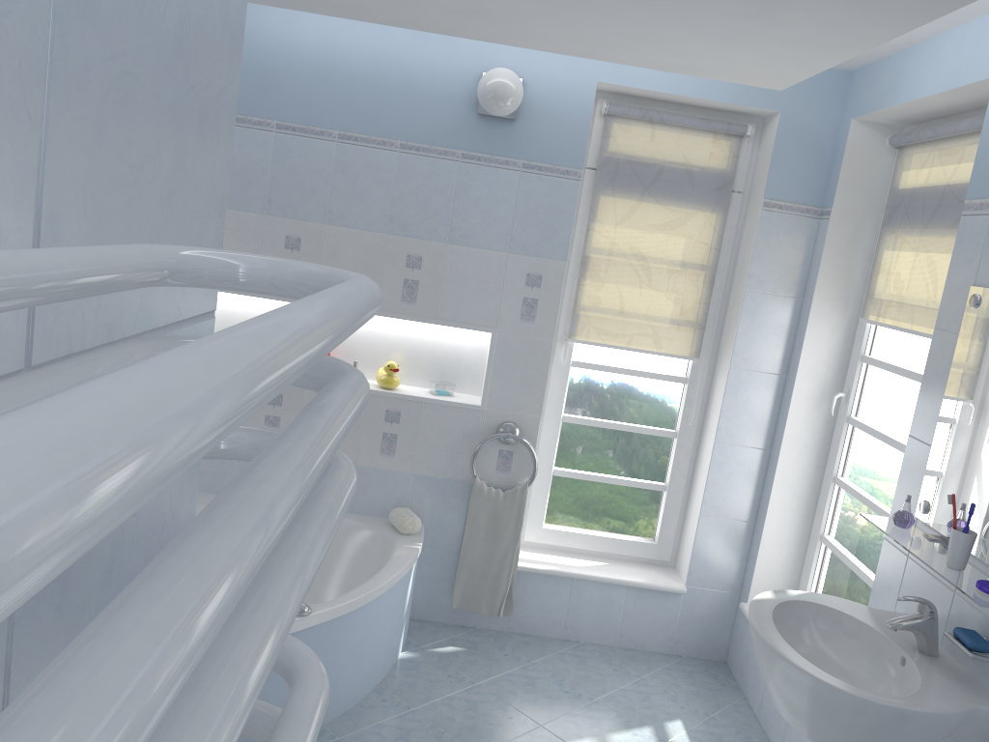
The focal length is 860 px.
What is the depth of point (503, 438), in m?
3.660
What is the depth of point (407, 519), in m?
3.607
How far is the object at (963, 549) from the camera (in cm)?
211.3
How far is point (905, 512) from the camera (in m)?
2.386
